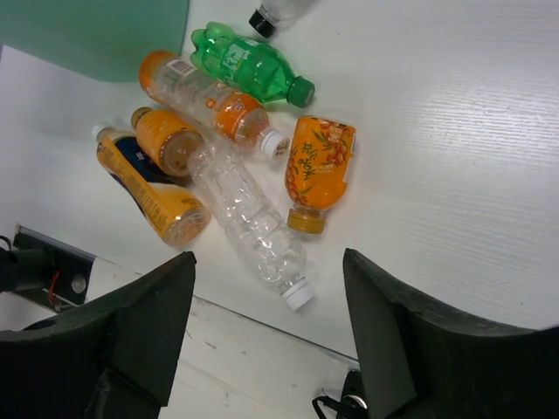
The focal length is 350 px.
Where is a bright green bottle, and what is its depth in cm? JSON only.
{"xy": [247, 65], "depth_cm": 37.1}
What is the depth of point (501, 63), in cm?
32.3
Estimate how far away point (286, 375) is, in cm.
39.5
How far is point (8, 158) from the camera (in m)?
0.64
